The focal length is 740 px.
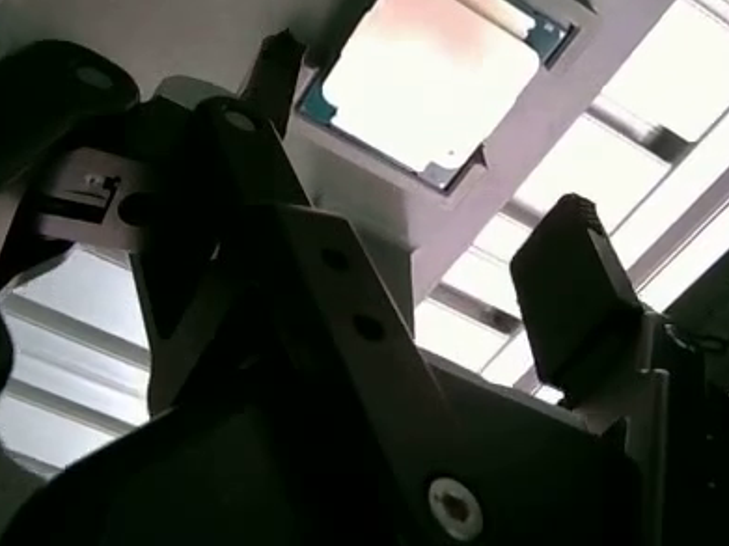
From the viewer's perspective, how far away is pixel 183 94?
11.9 centimetres

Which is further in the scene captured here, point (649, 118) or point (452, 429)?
point (649, 118)

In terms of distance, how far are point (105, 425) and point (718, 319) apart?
126.5cm

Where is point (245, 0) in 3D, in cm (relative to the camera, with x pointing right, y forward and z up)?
(-3.0, 17.9, 6.8)

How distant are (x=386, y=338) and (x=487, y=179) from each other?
13.5cm

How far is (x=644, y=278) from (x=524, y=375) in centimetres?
5.6

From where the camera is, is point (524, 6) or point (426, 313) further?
point (426, 313)

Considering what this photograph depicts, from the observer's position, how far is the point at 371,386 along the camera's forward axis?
0.08 meters

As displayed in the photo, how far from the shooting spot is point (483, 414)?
0.295 feet

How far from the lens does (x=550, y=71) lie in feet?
0.62

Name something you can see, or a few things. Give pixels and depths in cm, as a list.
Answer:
- chip (429, 66): 17.4 cm

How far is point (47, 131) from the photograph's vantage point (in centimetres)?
9.1

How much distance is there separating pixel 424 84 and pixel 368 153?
0.082ft

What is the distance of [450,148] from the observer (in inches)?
7.41

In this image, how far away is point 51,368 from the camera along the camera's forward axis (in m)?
0.27

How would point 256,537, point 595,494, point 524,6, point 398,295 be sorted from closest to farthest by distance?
point 256,537 → point 595,494 → point 524,6 → point 398,295

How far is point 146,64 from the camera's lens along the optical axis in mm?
190

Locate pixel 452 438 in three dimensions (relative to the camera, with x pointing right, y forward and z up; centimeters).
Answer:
(0.9, 7.6, -1.6)
